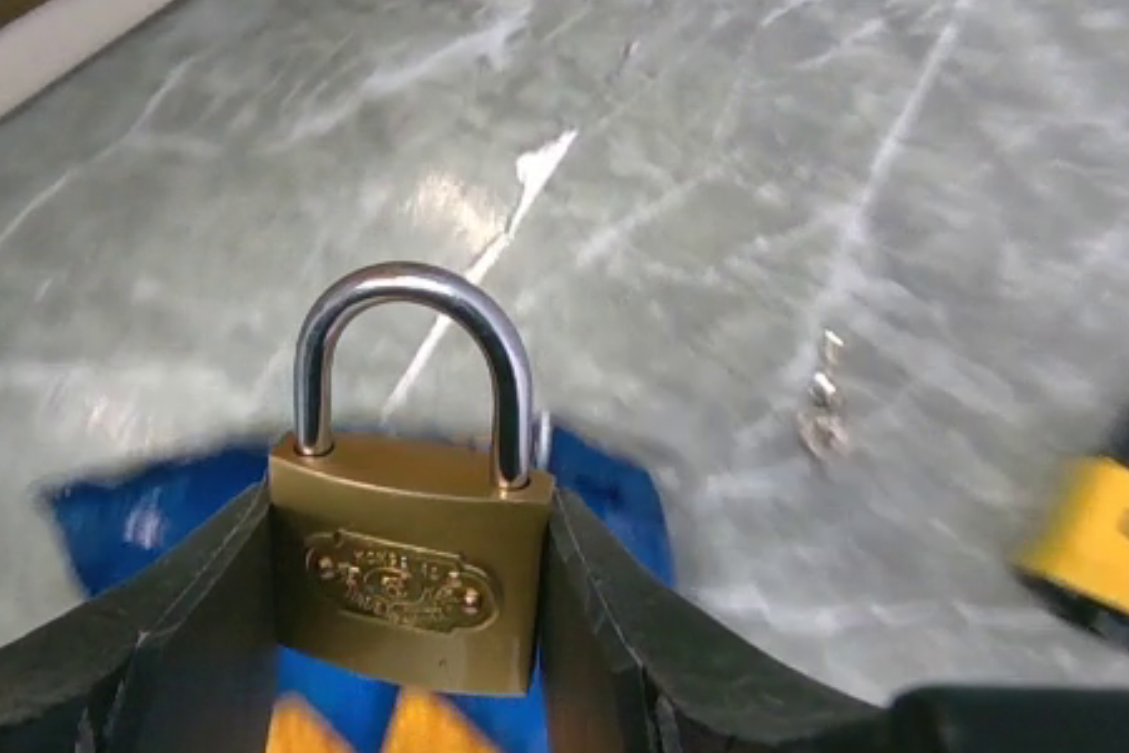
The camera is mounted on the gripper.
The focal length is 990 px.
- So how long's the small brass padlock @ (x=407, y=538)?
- 2 in.
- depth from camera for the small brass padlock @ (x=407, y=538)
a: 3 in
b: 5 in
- b
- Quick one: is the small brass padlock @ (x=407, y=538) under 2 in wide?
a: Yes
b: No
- a
